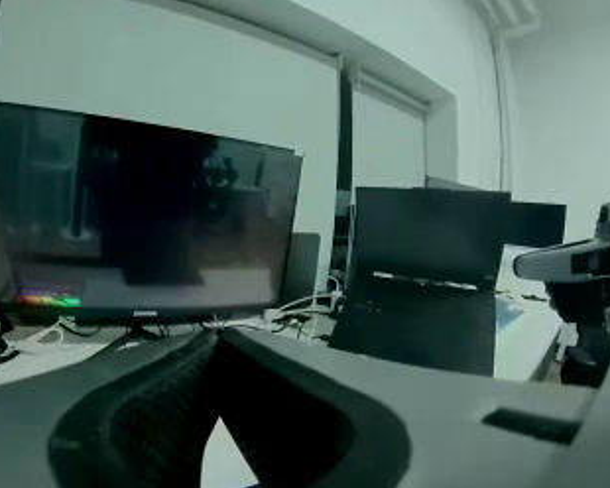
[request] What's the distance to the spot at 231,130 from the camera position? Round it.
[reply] Roughly 35in from the viewpoint.
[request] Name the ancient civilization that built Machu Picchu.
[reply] The Inca
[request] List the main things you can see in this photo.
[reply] There are dark screens, white cables, desks, window blinds, wall pipes and dark gripper fingers in view.
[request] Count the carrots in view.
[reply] There are no carrots in view.
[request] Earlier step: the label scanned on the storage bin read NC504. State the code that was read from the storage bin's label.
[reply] NC504
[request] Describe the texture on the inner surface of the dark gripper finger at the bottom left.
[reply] Fine ridges or bumps
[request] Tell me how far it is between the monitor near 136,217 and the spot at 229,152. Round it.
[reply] Roughly 8in.
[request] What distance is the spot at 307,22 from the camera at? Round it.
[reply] That's 37in.
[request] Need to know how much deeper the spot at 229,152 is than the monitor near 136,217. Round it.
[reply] Roughly 3in.
